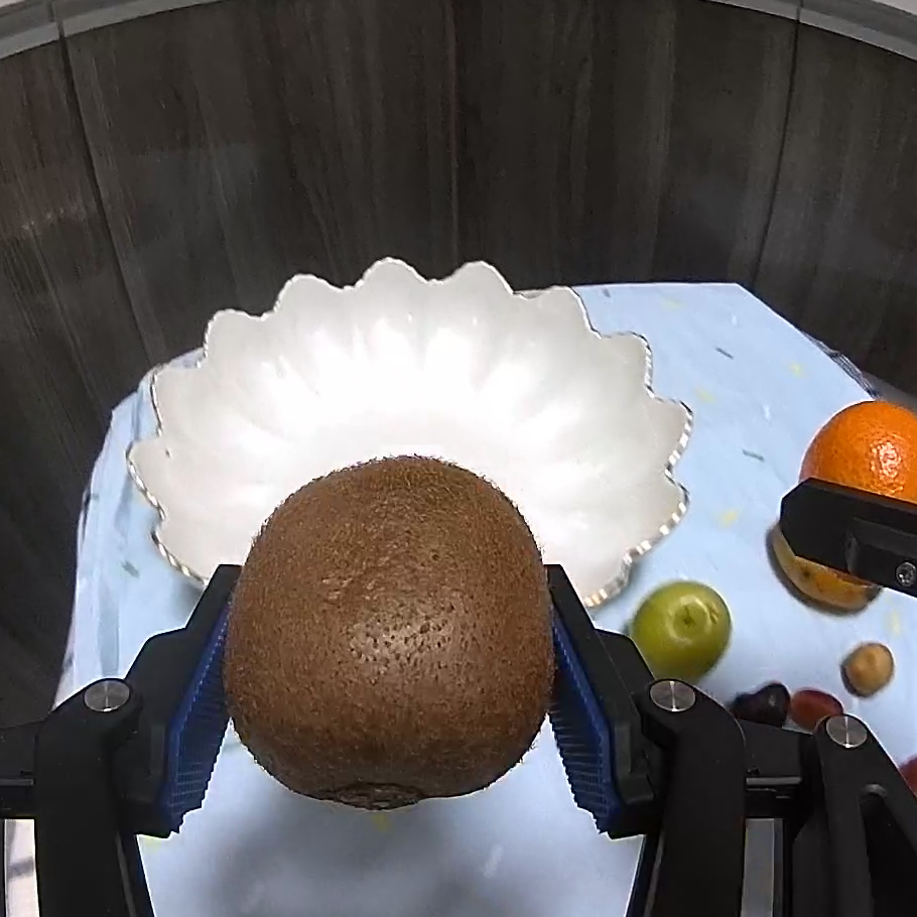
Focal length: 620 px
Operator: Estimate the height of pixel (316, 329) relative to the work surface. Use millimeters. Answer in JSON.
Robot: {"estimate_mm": 38}
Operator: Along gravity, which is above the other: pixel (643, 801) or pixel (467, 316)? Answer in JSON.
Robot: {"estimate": "pixel (643, 801)"}
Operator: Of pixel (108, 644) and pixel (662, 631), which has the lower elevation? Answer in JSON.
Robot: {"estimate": "pixel (108, 644)"}
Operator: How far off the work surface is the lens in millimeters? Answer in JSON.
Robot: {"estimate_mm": 261}
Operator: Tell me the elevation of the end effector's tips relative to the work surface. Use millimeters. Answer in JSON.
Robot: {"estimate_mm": 148}
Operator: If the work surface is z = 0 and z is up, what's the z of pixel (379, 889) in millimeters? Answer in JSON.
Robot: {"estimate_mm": 0}
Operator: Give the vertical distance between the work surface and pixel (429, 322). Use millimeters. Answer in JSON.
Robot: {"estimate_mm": 33}
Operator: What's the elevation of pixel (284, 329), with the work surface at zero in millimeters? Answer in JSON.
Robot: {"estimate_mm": 44}
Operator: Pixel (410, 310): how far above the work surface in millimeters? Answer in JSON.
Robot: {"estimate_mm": 40}
